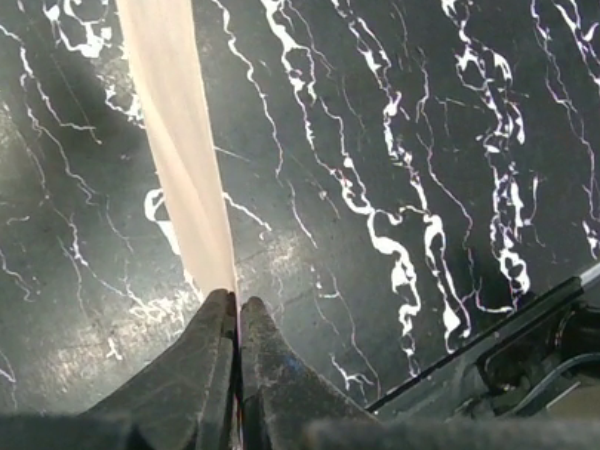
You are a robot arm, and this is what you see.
What's the camera's distance to the point at (239, 99), in cm? Answer in JSON.

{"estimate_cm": 44.3}

Can you tell how far the point at (422, 45) is from the camera, in cm? Answer in JSON.

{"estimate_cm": 51.1}

The point at (68, 19) vs the point at (511, 243): is the first one nearer the camera? Answer in JSON.

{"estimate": true}

Depth of the point at (6, 17) from the viewer, in cm? Answer in JSON.

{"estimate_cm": 37.4}

